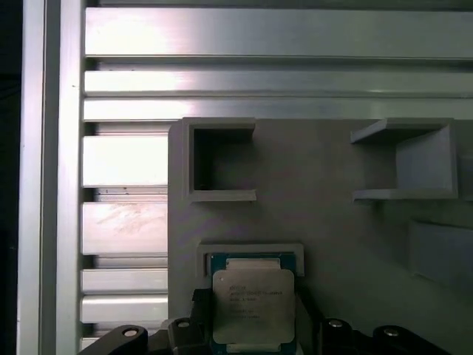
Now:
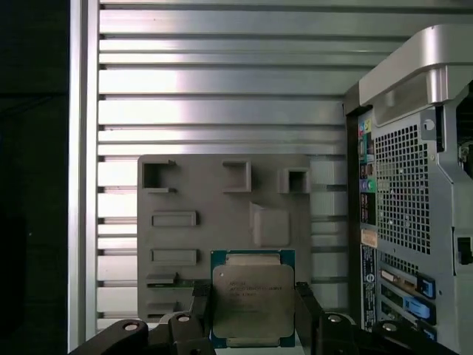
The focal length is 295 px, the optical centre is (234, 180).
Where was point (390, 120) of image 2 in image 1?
out of view
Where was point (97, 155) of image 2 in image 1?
[82, 121]
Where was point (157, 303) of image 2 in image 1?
out of view
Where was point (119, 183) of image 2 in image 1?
[127, 181]
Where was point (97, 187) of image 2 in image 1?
[82, 189]
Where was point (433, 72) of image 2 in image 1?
out of view
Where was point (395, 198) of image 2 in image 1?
out of view
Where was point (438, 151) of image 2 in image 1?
out of view
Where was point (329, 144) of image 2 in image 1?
out of view
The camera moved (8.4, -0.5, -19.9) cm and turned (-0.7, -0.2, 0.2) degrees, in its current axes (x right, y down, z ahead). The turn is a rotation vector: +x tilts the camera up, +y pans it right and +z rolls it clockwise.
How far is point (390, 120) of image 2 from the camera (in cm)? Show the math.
Match in image 1: out of view, so can't triangulate
Depth by eye ≈ 29.3 cm
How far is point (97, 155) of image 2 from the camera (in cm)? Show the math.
Match in image 1: (82, 121)
Lens distortion: small
With the camera's turn undone = (82, 121) rotated by (0.7, 0.2, -0.2) degrees = (83, 118)
Shift in y = 118 - 155 = -37 px
Pixels from centre = 118 - 180 = -62 px
Depth = (focal length * move down - pixels from centre * move ahead) / shift = (295 * (-0.5) - (-62) * (-19.9)) / (-37) = (-147.5 - 1233.8) / (-37) = -1381.3 / (-37) = 37.3 cm
